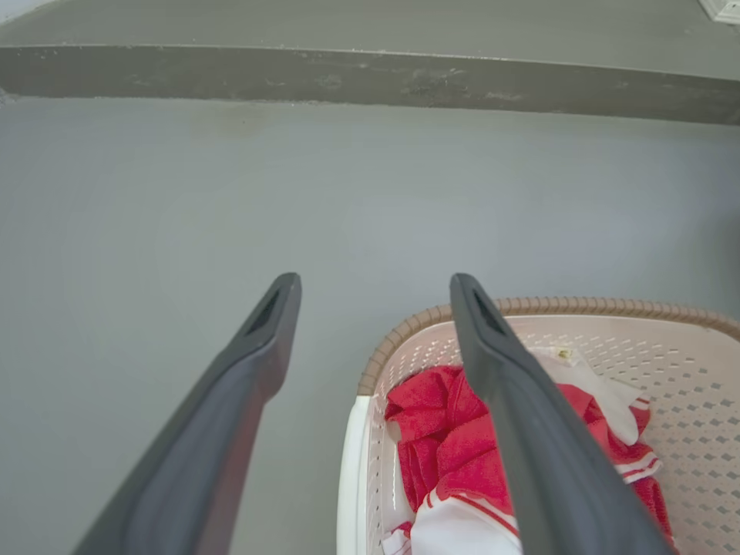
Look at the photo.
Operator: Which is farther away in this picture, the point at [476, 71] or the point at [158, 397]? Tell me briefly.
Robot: The point at [476, 71] lies farther out.
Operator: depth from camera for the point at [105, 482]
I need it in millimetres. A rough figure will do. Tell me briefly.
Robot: 309 millimeters or so.
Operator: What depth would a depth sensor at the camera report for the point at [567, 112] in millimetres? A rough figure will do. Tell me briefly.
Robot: The camera is 487 millimeters from the point at [567, 112].
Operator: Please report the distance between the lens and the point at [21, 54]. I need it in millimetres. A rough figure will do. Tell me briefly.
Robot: That's 402 millimeters.
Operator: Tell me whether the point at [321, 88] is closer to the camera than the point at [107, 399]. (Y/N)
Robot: N.
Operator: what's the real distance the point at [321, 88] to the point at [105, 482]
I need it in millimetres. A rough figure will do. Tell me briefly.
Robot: I get 467 millimeters.
